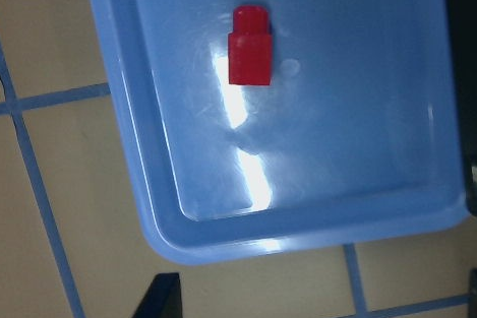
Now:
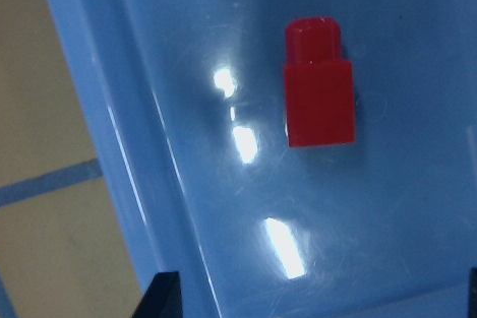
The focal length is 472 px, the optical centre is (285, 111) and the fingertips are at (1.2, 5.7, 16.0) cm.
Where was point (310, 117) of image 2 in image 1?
[242, 67]
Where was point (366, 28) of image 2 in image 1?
[290, 17]
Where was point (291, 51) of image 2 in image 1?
[235, 25]
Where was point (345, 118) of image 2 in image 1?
[264, 70]
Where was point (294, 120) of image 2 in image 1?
[232, 67]
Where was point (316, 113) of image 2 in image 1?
[246, 64]
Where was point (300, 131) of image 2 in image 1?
[235, 75]
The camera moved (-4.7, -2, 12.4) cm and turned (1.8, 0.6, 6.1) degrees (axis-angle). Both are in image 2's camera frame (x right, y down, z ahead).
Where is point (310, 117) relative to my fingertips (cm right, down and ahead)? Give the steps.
In image 1: (242, 67)
Lens distortion: small
Without the rotation = (242, 67) rotated by (-1.8, -0.6, -6.1) degrees = (233, 87)
Shift in x = 233 - 310 = -77 px
Pixels from centre = 233 - 285 = -52 px
Depth = (focal length * move right - pixels from centre * move ahead) / shift = (472 * (-4.7) - (-52) * 12.4) / (-77) = (-2218.4 - (-644.8)) / (-77) = -1573.6 / (-77) = 20.4 cm
Right of the camera = (x - centre x) * depth / focal length = (310 - 285) * 20.4 / 472 = 1.1 cm
Down from the camera = (y - centre y) * depth / focal length = (117 - 111) * 20.4 / 472 = 0.3 cm
From the fingertips = (right, down, depth) - fingertips = (1.1, 0.3, 20.4) - (1.2, 5.7, 16.0) = (-0.1, -5.4, 4.4) cm
Between the fingers? no
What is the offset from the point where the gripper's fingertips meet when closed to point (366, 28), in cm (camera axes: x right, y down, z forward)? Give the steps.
In image 1: (290, 17)
Lens distortion: small
Without the rotation = (290, 17) rotated by (-1.8, -0.6, -6.1) degrees = (276, 33)
Shift in x = 276 - 366 = -90 px
Pixels from centre = 276 - 285 = -9 px
Depth = (focal length * move right - pixels from centre * move ahead) / shift = (472 * (-4.7) - (-9) * 12.4) / (-90) = (-2218.4 - (-111.6)) / (-90) = -2106.8 / (-90) = 23.4 cm
Right of the camera = (x - centre x) * depth / focal length = (366 - 285) * 23.4 / 472 = 4.0 cm
Down from the camera = (y - centre y) * depth / focal length = (28 - 111) * 23.4 / 472 = -4.1 cm
From the fingertips = (right, down, depth) - fingertips = (4.0, -4.1, 23.4) - (1.2, 5.7, 16.0) = (2.8, -9.8, 7.4) cm
Between the fingers? no
